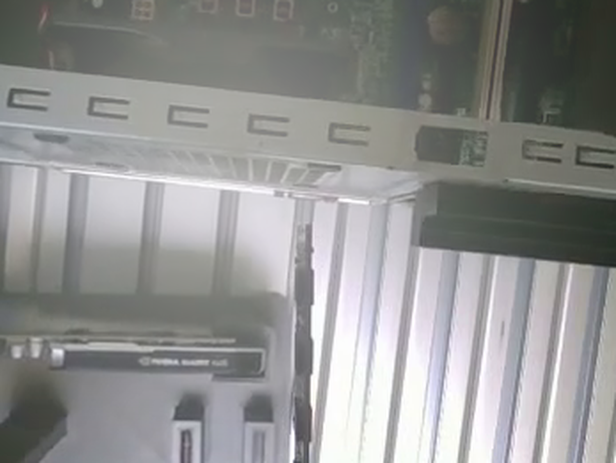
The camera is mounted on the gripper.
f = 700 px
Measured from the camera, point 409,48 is 0.357m away.
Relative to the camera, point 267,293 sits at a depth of 0.362m.
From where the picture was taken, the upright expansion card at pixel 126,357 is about 0.280m away.
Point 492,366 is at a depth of 0.373m.
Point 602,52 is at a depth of 0.322m.
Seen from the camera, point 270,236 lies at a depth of 0.362m.
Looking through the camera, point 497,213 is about 0.219m away.
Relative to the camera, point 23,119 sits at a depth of 0.188m.
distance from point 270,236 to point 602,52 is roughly 0.173m
